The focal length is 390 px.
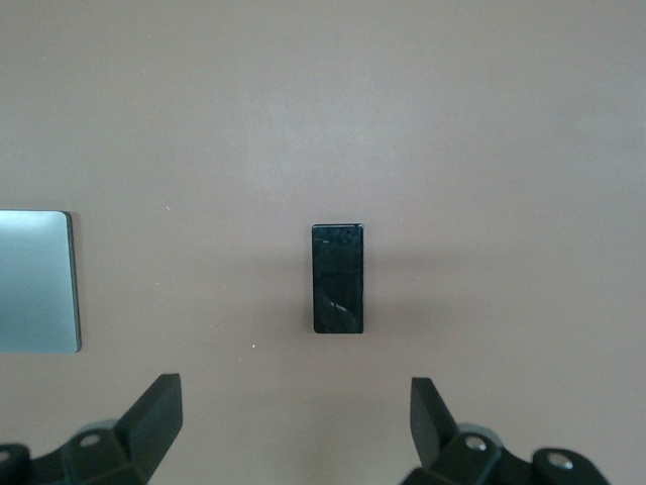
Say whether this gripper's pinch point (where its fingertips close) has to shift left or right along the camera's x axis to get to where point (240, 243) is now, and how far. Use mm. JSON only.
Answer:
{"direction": "left", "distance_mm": 110}

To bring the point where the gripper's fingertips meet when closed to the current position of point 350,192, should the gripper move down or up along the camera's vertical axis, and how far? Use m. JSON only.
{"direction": "up", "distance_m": 0.131}

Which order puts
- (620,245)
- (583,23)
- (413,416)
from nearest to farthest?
(413,416) < (583,23) < (620,245)

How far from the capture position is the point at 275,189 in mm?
545

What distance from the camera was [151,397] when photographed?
13.1 cm

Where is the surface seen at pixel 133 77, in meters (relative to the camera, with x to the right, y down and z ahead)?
(-0.262, -0.228, 0.529)

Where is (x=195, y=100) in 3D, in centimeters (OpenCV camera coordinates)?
(-17.8, -19.6, 53.1)

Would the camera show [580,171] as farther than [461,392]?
No

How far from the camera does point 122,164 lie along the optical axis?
1.790 ft

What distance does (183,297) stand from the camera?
1.866 ft

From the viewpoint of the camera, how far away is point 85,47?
526 mm

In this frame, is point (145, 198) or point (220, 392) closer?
point (145, 198)

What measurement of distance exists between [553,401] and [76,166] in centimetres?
77.2

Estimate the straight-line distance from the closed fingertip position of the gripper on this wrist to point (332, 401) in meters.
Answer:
0.456

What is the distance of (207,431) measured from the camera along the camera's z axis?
59.7 centimetres

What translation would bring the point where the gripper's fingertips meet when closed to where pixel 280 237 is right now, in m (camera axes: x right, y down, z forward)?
(-0.053, -0.068, 0.390)

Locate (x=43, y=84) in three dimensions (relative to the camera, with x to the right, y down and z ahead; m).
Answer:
(-0.389, -0.221, 0.534)

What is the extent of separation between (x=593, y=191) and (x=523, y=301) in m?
0.178

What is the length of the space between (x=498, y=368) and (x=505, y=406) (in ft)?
0.203

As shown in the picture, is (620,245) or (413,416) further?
(620,245)

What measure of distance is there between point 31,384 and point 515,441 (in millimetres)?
741

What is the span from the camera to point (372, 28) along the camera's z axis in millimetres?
512

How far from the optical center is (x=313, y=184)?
21.36 inches

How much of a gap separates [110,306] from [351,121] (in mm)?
440

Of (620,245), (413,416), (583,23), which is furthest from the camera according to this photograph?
(620,245)

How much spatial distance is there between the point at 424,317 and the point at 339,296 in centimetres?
12.8

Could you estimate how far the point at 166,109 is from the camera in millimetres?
534
